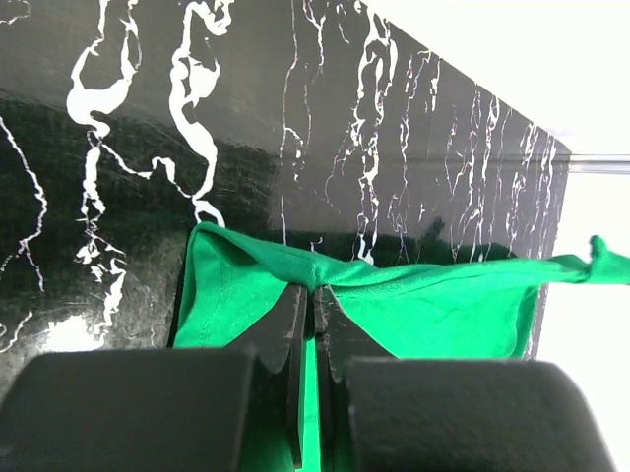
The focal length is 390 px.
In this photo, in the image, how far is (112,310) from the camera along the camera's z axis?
0.540 feet

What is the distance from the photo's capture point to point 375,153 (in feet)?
0.91

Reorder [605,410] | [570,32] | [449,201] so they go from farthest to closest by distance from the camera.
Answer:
[605,410], [449,201], [570,32]

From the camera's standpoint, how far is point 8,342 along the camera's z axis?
0.459ft

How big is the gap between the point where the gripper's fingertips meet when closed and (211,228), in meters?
0.07

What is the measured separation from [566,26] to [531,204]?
0.34m

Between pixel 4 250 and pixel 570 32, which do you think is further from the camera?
pixel 570 32

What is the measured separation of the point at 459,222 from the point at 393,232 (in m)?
0.12

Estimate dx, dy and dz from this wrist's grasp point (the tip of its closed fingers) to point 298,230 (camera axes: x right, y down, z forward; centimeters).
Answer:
(-0.9, -2.5, 8.7)

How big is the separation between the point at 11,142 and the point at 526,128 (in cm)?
54.0

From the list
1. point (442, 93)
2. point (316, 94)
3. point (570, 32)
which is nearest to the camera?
point (316, 94)

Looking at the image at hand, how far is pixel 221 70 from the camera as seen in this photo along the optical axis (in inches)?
7.24

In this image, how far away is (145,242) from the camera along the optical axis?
6.70 inches

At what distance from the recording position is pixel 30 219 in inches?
5.48

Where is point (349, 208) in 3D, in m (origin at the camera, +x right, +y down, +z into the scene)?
(0.023, -0.021, 0.267)

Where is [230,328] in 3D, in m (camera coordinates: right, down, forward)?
(-0.044, 0.046, 0.195)

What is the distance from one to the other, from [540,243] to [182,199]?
0.62m

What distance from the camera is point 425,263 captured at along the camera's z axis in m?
0.36

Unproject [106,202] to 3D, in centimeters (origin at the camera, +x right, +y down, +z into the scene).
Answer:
(-8.6, -1.5, 15.6)

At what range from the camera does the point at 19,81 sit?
0.431 feet

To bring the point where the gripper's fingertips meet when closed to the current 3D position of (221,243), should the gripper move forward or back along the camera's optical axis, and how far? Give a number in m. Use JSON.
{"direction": "forward", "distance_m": 0.040}

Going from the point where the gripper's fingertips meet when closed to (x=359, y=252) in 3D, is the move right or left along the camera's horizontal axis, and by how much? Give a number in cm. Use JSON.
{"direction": "right", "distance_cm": 3.4}

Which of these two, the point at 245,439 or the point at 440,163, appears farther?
the point at 440,163

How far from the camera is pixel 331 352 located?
3.13 inches

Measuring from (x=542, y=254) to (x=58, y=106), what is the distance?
27.41 inches

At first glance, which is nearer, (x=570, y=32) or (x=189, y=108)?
(x=189, y=108)

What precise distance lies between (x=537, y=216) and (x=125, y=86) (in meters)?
0.61
